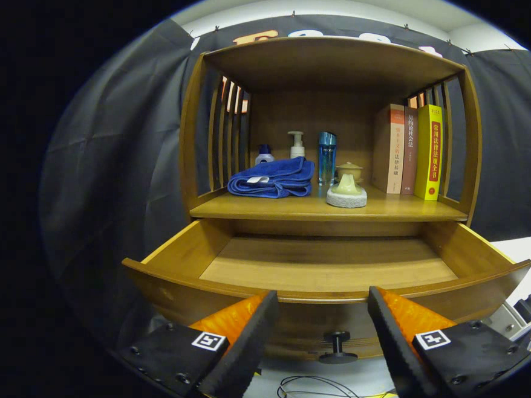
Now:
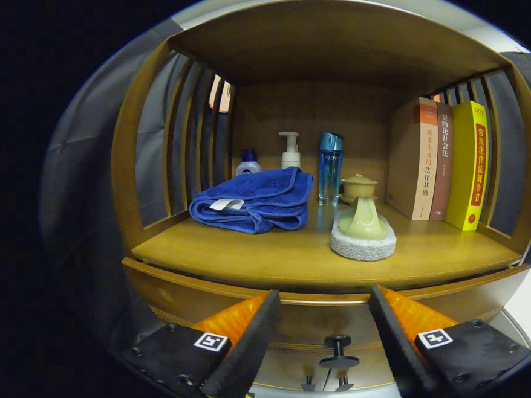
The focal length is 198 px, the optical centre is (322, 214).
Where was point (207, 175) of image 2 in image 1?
[235, 164]
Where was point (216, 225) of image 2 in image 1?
[248, 195]
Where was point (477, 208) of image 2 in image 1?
[435, 183]
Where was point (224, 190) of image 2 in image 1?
[253, 172]
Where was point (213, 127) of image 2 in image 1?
[238, 127]
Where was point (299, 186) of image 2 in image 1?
[305, 169]
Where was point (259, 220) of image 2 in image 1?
[281, 188]
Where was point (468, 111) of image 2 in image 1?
[427, 112]
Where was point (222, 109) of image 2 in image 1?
[243, 112]
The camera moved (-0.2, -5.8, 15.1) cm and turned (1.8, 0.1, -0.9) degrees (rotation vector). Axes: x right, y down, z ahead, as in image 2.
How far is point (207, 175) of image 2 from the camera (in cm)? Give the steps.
Match in image 1: (235, 164)
Lens distortion: too large to triangulate
Depth: about 37.5 cm
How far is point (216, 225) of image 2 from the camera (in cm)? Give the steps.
Match in image 1: (248, 195)
Lens distortion: too large to triangulate
Depth: about 27.0 cm
